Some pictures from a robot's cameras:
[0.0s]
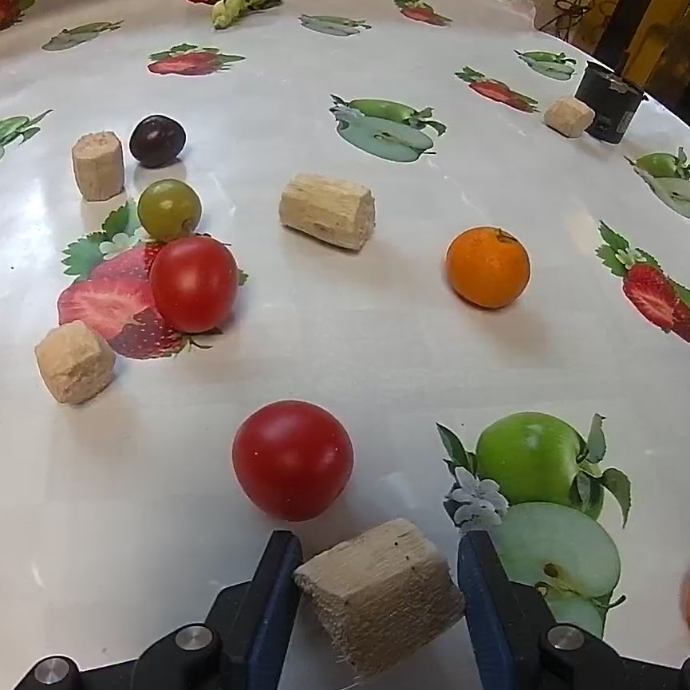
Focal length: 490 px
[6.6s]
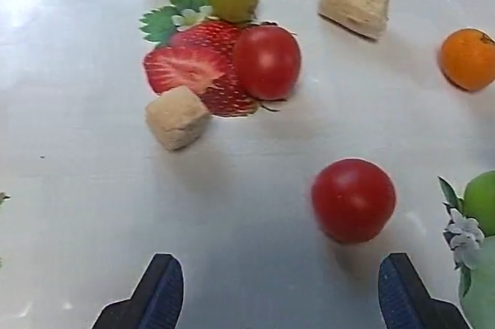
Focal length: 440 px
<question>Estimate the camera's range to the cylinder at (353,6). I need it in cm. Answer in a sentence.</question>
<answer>In camera coordinates, the cylinder at (353,6) has a depth of 21.7 centimeters.</answer>
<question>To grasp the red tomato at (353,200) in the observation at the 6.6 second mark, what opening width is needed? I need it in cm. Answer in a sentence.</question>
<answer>To grasp the red tomato at (353,200) in the observation at the 6.6 second mark, the gripper must open about 3.2 centimeters.</answer>
